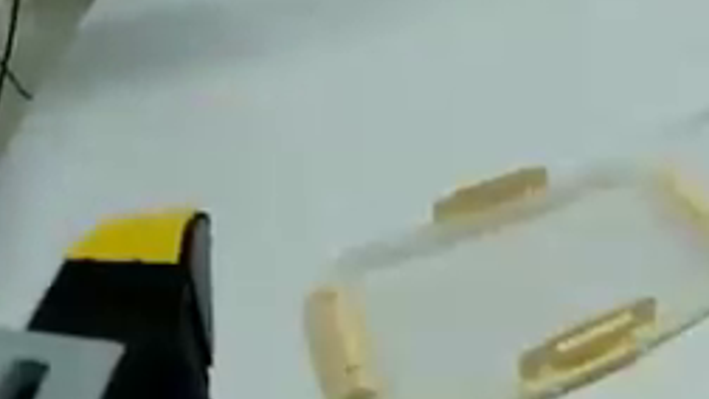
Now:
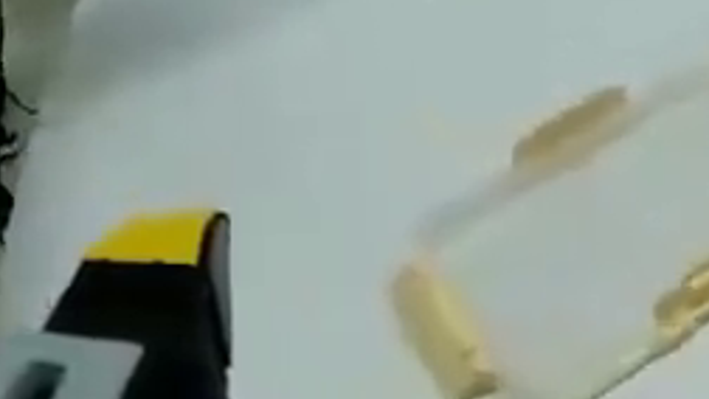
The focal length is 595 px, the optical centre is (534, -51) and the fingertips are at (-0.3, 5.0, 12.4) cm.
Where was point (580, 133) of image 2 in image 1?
[500, 203]
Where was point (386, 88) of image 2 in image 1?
[347, 135]
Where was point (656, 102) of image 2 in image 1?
[584, 186]
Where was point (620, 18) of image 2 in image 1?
[572, 106]
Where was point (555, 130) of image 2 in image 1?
[473, 196]
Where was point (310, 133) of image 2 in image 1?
[273, 162]
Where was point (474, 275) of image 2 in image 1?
[378, 306]
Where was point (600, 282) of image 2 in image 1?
[487, 332]
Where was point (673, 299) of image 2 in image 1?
[539, 356]
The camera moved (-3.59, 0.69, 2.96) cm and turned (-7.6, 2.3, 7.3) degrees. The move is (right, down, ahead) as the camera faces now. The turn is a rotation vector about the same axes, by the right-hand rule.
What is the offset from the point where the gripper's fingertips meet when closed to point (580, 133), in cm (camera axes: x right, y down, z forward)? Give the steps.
Same point in image 1: (500, 203)
Lens distortion: large, but it has little effect on this depth
Without the rotation = (500, 203) rotated by (7.6, -2.3, -7.3) degrees = (504, 118)
Disparity in x = 504 - 580 = -76 px
Pixels from centre = 504 - 534 = -30 px
Depth = (focal length * move right - pixels from centre * move ahead) / disparity = (595 * (-3.59) - (-30) * 2.96) / (-76) = (-2136.05 - (-88.8)) / (-76) = -2047.25 / (-76) = 26.9 cm
Right of the camera ≈ 2.2 cm
Down from the camera ≈ 8.7 cm
From the fingertips = (right, down, depth) - fingertips = (2.2, 8.7, 26.9) - (-0.3, 5.0, 12.4) = (2.5, 3.7, 14.5) cm
Between the fingers? no
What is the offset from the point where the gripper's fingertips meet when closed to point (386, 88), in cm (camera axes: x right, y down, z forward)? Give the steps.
Same point in image 1: (347, 135)
Lens distortion: too large to triangulate
Estimated depth ≈ 33.6 cm
Right of the camera ≈ -8.7 cm
Down from the camera ≈ 8.2 cm
From the fingertips = (right, down, depth) - fingertips = (-8.7, 8.2, 33.6) - (-0.3, 5.0, 12.4) = (-8.4, 3.2, 21.2) cm
Between the fingers? no
